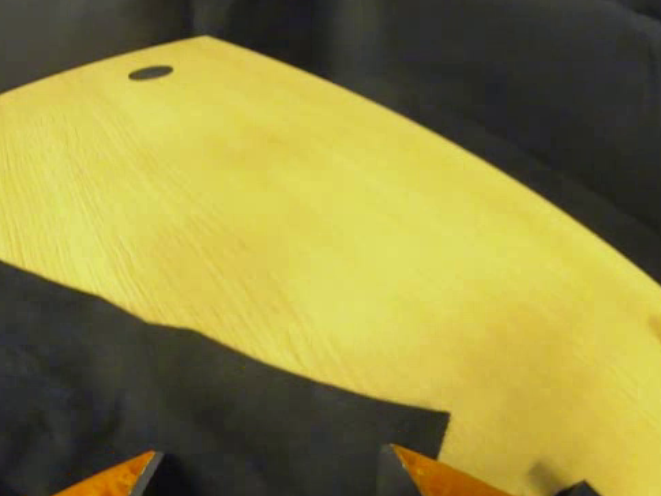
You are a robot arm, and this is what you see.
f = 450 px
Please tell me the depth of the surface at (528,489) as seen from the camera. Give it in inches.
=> 5.9 in.
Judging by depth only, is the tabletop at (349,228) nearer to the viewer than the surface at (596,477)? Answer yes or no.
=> No.
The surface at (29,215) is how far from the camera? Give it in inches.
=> 9.6 in.
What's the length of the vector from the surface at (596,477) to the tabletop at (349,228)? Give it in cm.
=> 20.1 cm.
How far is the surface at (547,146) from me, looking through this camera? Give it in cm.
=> 65.2 cm.
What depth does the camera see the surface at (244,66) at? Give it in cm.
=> 50.6 cm.
